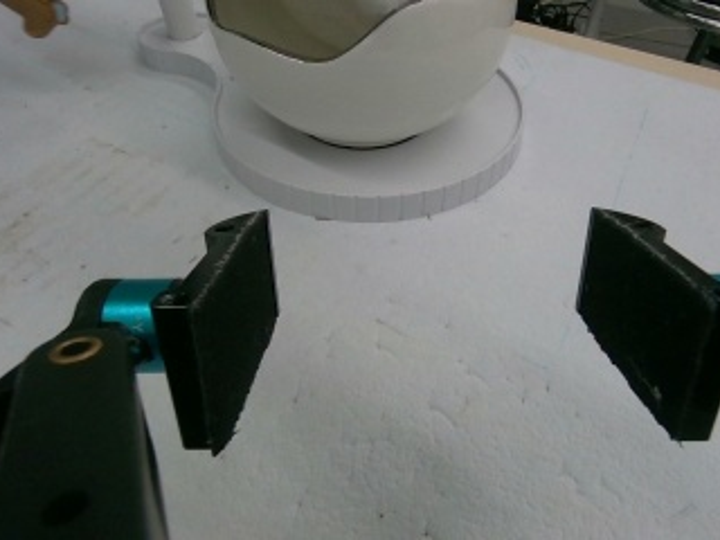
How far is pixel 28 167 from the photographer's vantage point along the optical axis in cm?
25.3

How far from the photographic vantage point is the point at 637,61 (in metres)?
0.333

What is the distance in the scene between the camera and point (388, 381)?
0.559ft

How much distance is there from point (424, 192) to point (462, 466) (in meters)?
0.117

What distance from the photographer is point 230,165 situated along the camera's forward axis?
0.802 ft

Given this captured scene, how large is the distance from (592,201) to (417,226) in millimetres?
88

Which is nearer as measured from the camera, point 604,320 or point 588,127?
point 604,320

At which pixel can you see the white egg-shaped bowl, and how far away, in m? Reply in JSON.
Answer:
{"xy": [363, 68], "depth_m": 0.177}

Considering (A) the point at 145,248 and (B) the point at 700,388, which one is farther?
(A) the point at 145,248

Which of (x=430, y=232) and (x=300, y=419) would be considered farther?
(x=430, y=232)

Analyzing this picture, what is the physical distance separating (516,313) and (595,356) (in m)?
0.032

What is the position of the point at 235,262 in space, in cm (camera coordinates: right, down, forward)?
(-2.3, -0.1, 9.4)

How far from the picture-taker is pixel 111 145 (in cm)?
26.4

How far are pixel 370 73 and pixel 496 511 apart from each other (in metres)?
0.152

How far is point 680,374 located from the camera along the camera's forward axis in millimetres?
77

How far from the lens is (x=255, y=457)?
0.507 ft

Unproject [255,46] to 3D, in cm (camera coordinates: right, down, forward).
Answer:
(-3.9, -8.5, 18.7)

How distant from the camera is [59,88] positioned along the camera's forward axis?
304mm
